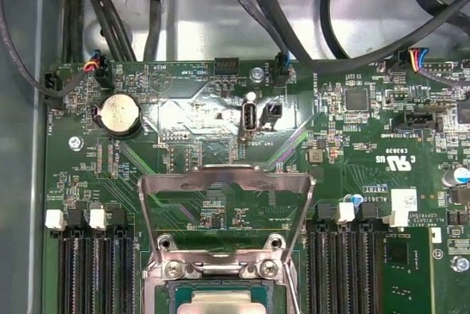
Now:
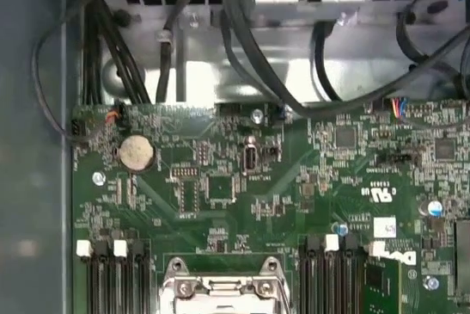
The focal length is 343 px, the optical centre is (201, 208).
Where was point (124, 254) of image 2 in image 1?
[101, 225]
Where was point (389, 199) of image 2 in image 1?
[408, 167]
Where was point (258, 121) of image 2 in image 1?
[258, 80]
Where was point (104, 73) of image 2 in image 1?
[86, 33]
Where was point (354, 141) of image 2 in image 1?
[366, 103]
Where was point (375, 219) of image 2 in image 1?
[393, 191]
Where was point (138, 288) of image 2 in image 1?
[119, 268]
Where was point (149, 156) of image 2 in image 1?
[134, 116]
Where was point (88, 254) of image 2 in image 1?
[59, 226]
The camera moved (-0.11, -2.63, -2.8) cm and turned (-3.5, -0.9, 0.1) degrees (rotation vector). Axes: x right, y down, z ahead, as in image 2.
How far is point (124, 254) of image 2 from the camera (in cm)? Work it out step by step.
In image 1: (101, 225)
Lens distortion: small
Corrected for the turn = (101, 225) rotated by (3.5, 0.9, -0.1) degrees = (107, 204)
Disparity in y = 204 - 254 = -50 px
Pixels from centre = 204 - 208 = -4 px
Depth = (focal length * move down - pixels from centre * move ahead) / disparity = (343 * (-2.63) - (-4) * (-2.8)) / (-50) = (-902.09 - 11.2) / (-50) = -913.29 / (-50) = 18.3 cm
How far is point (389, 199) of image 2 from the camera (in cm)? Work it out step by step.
In image 1: (408, 167)
Lens distortion: small
Corrected for the turn = (408, 167) rotated by (3.5, 0.9, -0.1) degrees = (417, 145)
Disparity in y = 145 - 199 = -54 px
Pixels from centre = 145 - 208 = -63 px
Depth = (focal length * move down - pixels from centre * move ahead) / disparity = (343 * (-2.63) - (-63) * (-2.8)) / (-54) = (-902.09 - 176.4) / (-54) = -1078.49 / (-54) = 20.0 cm
